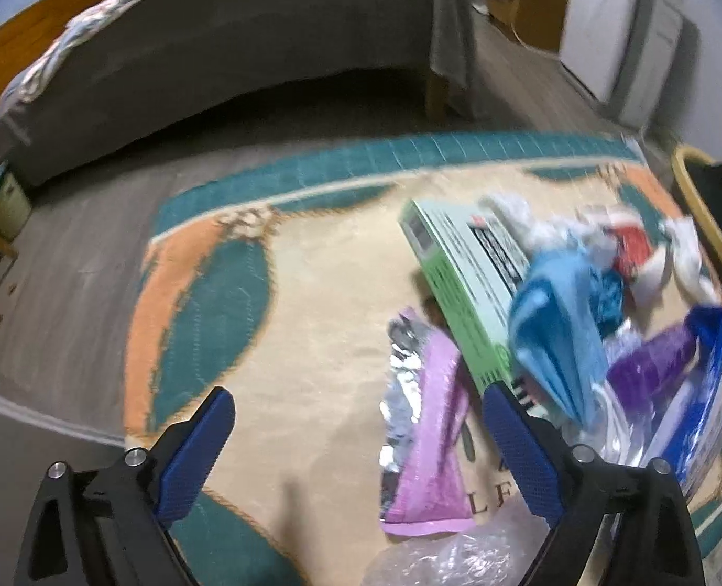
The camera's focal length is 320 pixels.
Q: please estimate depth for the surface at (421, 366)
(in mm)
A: Roughly 154 mm
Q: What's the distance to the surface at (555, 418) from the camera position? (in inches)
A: Roughly 4.6 in
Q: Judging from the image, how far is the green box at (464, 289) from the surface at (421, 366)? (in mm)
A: Roughly 43 mm
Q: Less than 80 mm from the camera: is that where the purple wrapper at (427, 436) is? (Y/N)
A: N
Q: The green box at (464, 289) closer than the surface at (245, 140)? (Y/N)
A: Y
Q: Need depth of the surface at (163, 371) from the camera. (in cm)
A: Roughly 18.0 cm
